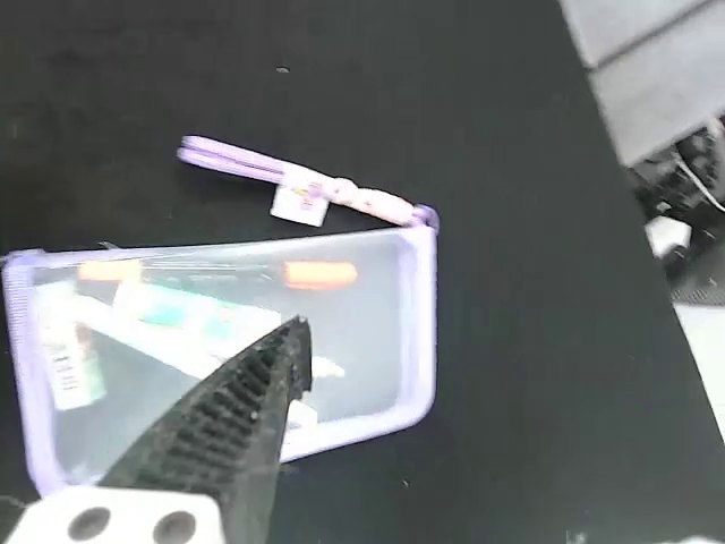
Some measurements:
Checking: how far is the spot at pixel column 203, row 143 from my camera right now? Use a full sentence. The z-distance from the camera to the spot at pixel column 203, row 143 is 273 mm.
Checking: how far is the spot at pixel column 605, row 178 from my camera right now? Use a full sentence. The z-distance from the camera to the spot at pixel column 605, row 178 is 393 mm.
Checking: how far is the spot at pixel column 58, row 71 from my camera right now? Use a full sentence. The z-distance from the camera to the spot at pixel column 58, row 71 is 264 mm.
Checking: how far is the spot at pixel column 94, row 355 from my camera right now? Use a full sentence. The z-distance from the camera to the spot at pixel column 94, row 355 is 239 mm.
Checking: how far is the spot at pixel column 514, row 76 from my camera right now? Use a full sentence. The z-distance from the camera to the spot at pixel column 514, row 76 is 367 mm.
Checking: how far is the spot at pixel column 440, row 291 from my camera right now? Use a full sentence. The z-distance from the camera to the spot at pixel column 440, row 291 is 334 mm.
